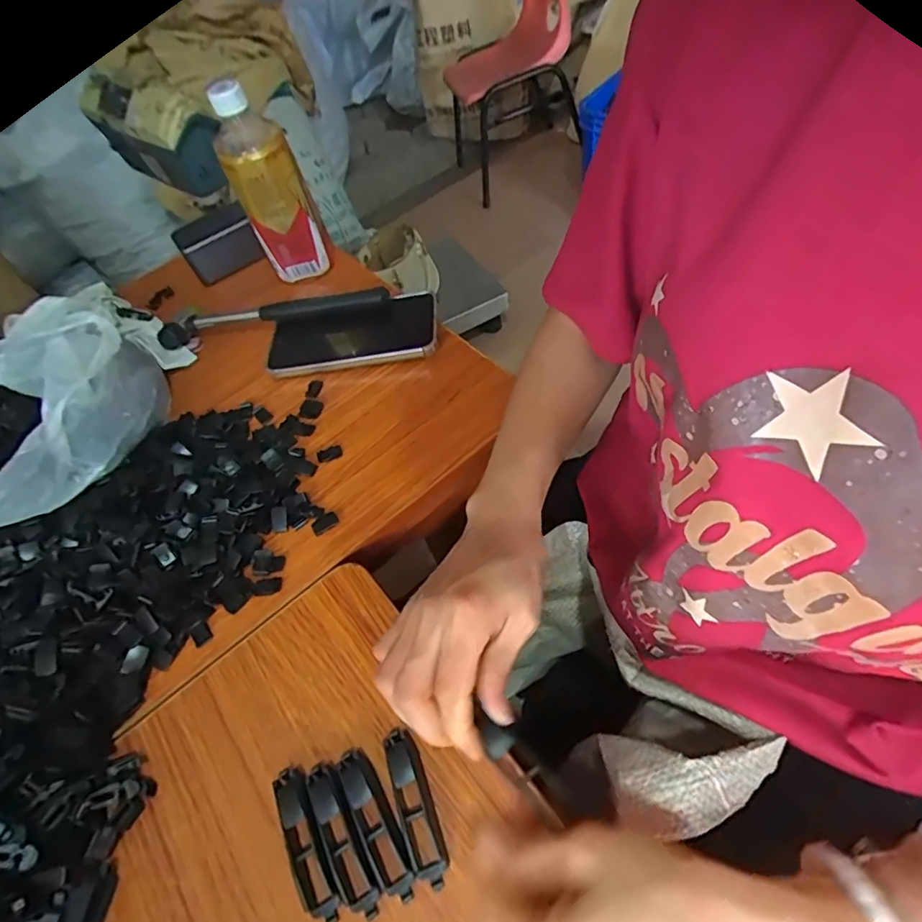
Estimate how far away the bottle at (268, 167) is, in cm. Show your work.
Edge pixels: (220, 80), (308, 279)
True size ≈ 21.8 cm
Size in pixels = sqrt((308 - 220)^2 + (279 - 80)^2) = 218 px
Focal length ≈ 530 px
Distance = focal length * true size / size in pixels = 530 * 21.8 / 218 = 53.0 cm
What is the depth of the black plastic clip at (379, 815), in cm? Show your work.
Edge pixels: (347, 753), (407, 900)
True size ≈ 8.9 cm
Size in pixels = sqrt((407 - 347)^2 + (900 - 753)^2) = 159 px
Distance = focal length * true size / size in pixels = 530 * 8.9 / 159 = 29.7 cm
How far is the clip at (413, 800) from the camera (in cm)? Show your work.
Edge pixels: (394, 729), (438, 891)
True size ≈ 9.4 cm
Size in pixels = sqrt((438 - 394)^2 + (891 - 729)^2) = 168 px
Distance = focal length * true size / size in pixels = 530 * 9.4 / 168 = 29.7 cm
